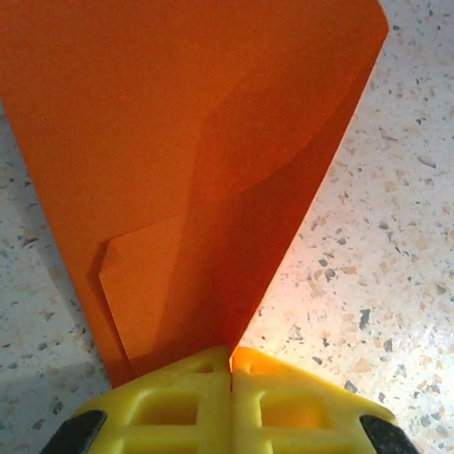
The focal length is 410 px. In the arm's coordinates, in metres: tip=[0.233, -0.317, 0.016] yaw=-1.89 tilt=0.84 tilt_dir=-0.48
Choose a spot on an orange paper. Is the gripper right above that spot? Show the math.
Orange paper: at (185, 131)
Going straight down, the gripper lands at: (228, 371)
Gap right in the picture ~ -0.013 m
Gap up in the picture ~ 0.062 m
Picture right, in the arm's axes = (cos(yaw), sin(yaw)) = (cos(-1.89), sin(-1.89)) = (-0.314, -0.949)
Picture up, in the arm's axes = (-sin(yaw), cos(yaw)) = (0.949, -0.314)
Move = gap right * picture right + gap up * picture up = -0.013 * (-0.314, -0.949) + 0.062 * (0.949, -0.314) = (0.063, -0.007) m
New position = tip + move = (0.233, -0.317) + (0.063, -0.007) = (0.296, -0.324) m
Length of the move = sqrt(0.063**2 + (-0.007)**2) = 0.063 m
Lined up (within 0.02 m)? 0.063 >= 0.02, so no
